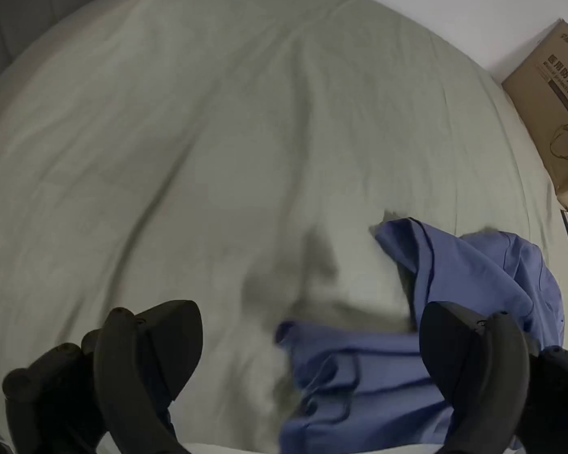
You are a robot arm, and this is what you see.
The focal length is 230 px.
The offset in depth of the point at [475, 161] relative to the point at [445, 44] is -22.0 cm.
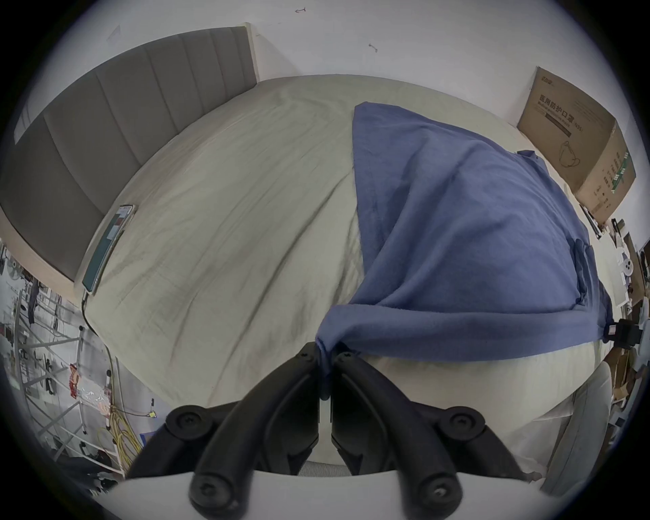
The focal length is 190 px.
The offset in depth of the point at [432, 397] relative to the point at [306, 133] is -15.8 cm.
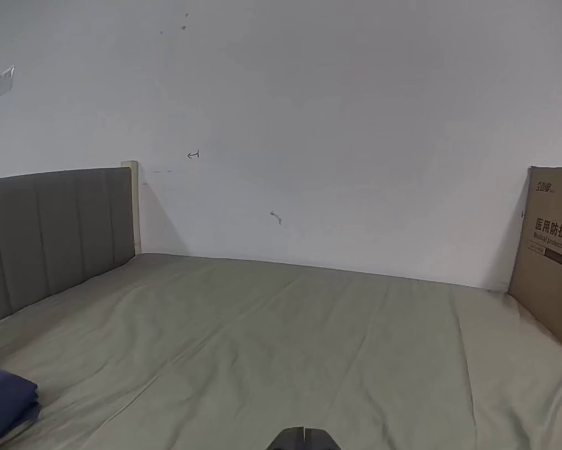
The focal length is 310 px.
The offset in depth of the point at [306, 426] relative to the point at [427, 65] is -60.1 cm.
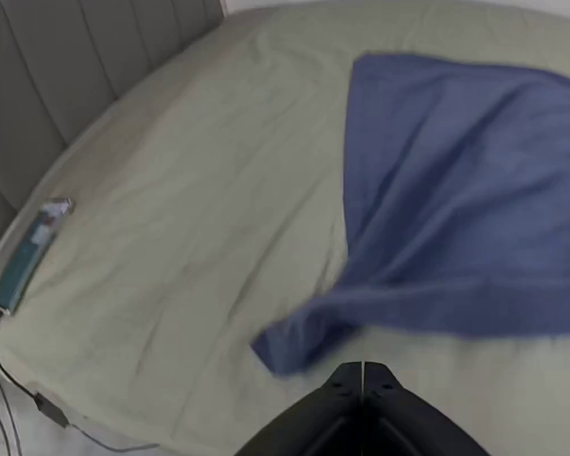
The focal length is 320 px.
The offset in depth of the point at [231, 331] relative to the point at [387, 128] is -10.6 cm.
